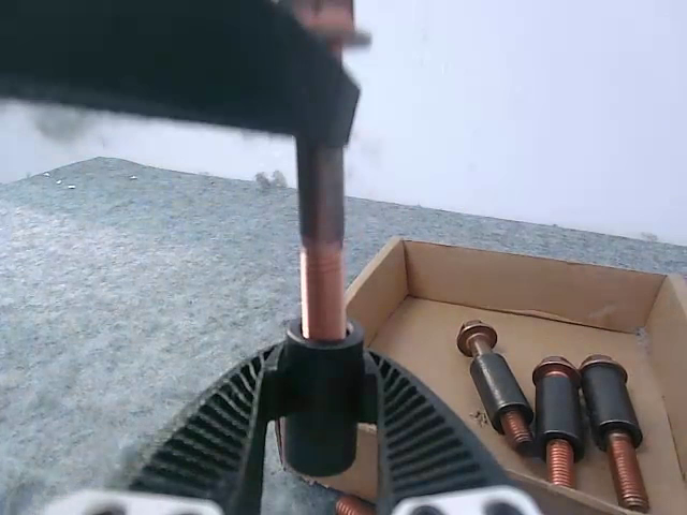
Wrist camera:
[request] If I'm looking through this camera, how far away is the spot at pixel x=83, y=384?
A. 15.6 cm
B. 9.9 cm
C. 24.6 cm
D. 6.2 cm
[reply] C
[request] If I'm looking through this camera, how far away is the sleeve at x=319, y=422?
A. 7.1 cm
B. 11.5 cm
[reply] B
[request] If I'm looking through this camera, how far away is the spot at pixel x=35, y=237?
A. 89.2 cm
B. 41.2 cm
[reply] B
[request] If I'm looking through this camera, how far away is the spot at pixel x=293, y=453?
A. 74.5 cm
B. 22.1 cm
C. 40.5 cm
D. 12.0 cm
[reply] D
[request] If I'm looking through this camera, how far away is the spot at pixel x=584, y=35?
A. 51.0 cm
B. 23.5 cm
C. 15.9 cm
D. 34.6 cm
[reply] D
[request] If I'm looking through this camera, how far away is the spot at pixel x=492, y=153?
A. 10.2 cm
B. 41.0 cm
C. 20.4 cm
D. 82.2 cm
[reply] B
